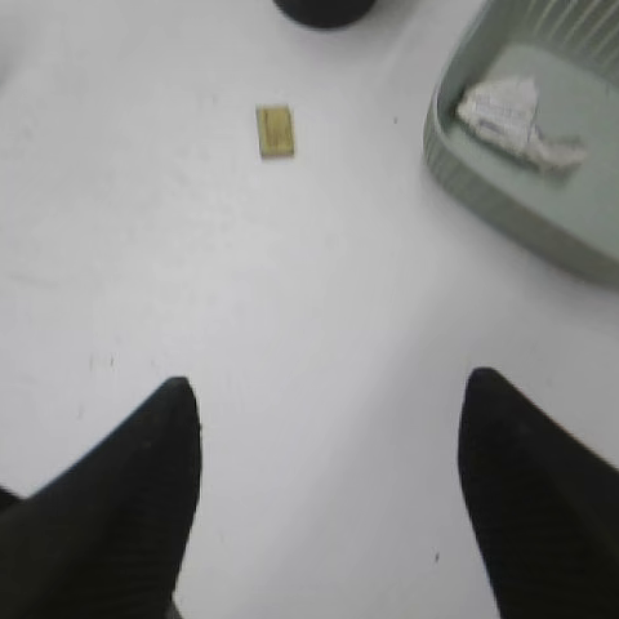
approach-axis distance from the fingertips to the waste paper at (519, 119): 0.303 meters
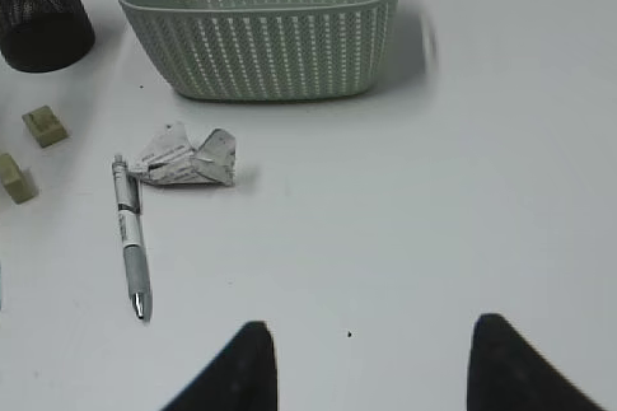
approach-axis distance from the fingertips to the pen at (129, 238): 0.284 meters
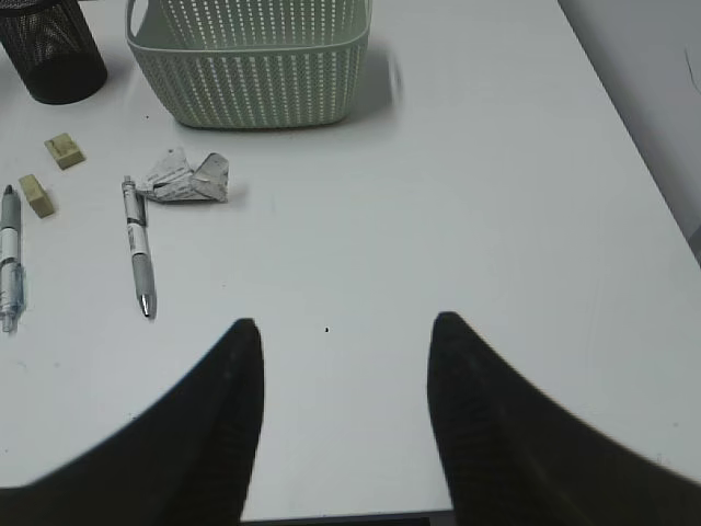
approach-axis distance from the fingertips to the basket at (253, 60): 0.355 meters
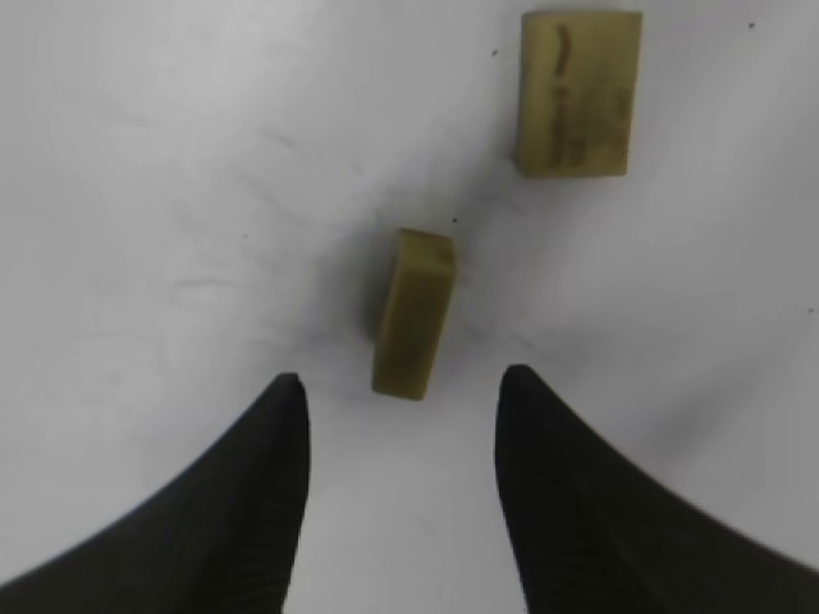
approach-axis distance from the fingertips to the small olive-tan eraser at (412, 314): 0.018 meters
